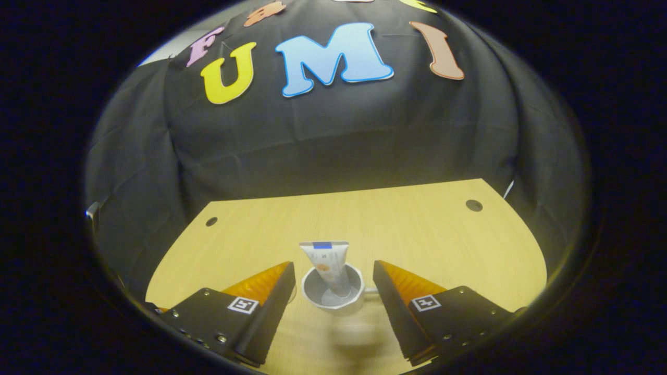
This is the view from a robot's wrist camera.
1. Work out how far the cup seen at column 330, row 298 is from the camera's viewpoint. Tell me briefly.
Roughly 20.1 cm from the viewpoint.
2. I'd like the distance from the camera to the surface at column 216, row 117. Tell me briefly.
About 48.1 cm.
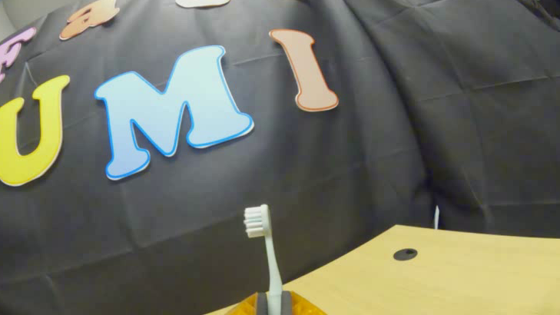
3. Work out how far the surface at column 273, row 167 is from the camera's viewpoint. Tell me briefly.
Roughly 58.8 cm from the viewpoint.
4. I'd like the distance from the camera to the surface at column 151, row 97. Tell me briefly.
About 56.9 cm.
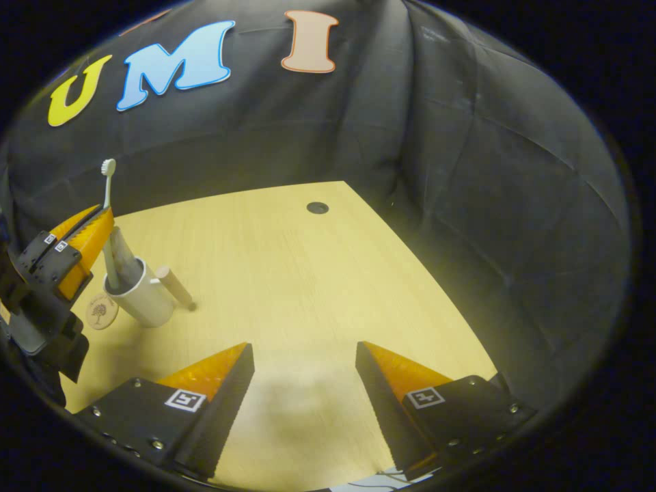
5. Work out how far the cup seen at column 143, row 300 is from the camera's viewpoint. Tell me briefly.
Roughly 19.9 cm from the viewpoint.
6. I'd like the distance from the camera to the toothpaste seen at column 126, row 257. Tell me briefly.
About 19.1 cm.
